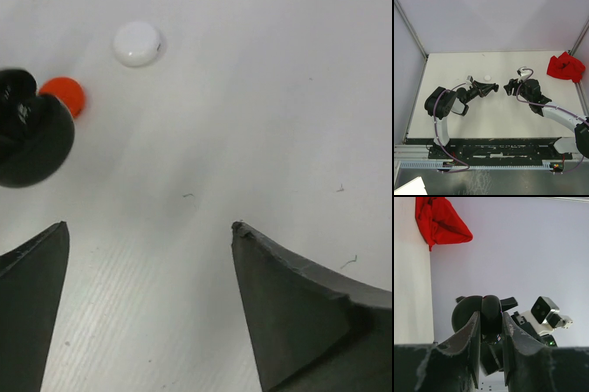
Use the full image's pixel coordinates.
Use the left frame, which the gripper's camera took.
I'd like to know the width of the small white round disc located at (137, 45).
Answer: 5.0 cm
